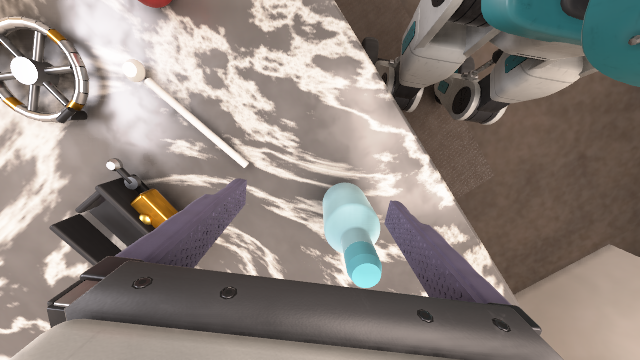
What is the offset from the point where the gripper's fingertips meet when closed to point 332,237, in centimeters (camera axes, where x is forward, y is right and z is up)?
(2.4, 1.5, -3.8)

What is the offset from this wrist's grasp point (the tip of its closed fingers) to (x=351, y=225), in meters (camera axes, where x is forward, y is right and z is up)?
(0.012, 0.032, -0.024)

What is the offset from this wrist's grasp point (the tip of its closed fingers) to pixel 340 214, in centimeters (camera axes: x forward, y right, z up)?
(2.1, 2.3, -1.4)

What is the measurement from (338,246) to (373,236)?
1.43 inches

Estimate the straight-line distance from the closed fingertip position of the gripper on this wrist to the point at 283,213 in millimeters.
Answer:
132

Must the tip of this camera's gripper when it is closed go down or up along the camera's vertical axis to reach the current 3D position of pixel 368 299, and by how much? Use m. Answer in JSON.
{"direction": "down", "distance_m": 0.017}

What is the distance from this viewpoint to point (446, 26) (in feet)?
1.55

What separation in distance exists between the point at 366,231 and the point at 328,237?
0.137 ft

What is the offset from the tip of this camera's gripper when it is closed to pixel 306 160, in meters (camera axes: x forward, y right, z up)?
(0.098, -0.016, 0.046)

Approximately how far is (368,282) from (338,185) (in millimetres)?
144

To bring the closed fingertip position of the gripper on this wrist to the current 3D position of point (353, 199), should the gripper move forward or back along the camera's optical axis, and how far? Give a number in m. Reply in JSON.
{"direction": "forward", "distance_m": 0.037}

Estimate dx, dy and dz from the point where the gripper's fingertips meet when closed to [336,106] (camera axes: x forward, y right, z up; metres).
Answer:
(0.080, 0.023, 0.113)

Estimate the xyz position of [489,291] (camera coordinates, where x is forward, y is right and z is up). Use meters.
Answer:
(0.101, 0.075, -0.050)

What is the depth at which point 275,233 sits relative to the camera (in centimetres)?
33.5

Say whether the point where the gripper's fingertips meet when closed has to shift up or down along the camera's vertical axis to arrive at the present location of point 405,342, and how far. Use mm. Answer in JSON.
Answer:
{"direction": "down", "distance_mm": 22}

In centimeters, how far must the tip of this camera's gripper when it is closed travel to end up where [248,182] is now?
14.4

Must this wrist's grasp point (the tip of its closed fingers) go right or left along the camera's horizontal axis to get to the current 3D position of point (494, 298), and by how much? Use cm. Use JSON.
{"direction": "right", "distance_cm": 7.6}

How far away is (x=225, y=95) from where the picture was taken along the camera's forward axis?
28.2 cm

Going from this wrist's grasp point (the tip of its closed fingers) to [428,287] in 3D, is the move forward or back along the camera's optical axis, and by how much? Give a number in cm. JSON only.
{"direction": "back", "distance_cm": 8.0}

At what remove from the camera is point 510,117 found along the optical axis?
1.15 meters
